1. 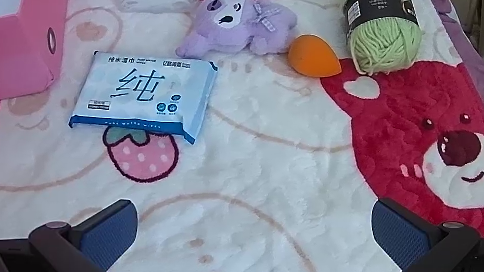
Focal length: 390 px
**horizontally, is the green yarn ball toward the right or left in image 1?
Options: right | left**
right

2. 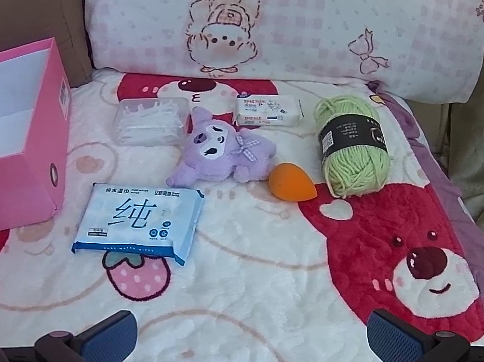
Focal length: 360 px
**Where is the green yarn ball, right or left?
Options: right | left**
right

